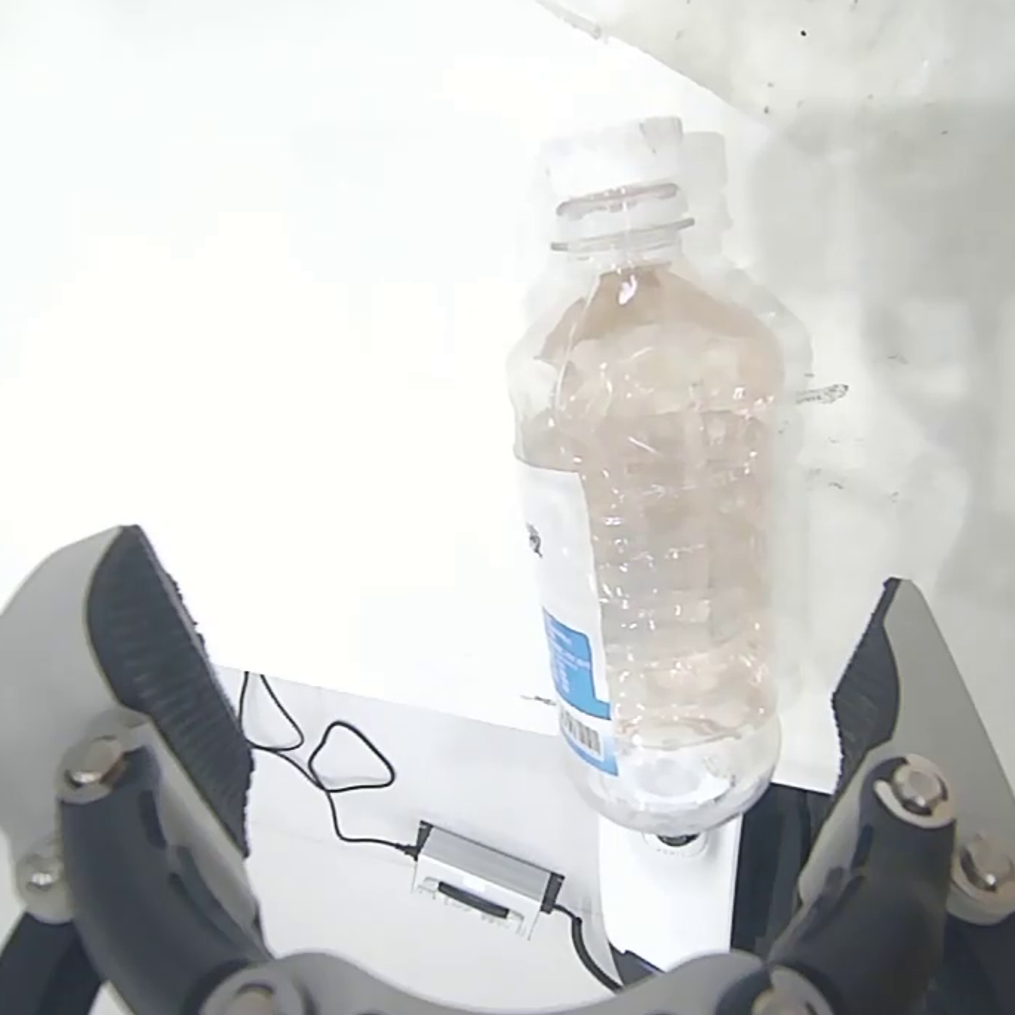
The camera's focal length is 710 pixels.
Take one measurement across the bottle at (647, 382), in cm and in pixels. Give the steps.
Actual size ~ 19.0 cm
Endpoints: (621, 126), (693, 832)
Apparent size = sqrt((693 - 621)**2 + (832 - 126)**2) = 710 px
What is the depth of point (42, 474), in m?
0.298
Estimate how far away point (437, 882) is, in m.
1.326
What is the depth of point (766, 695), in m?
0.210
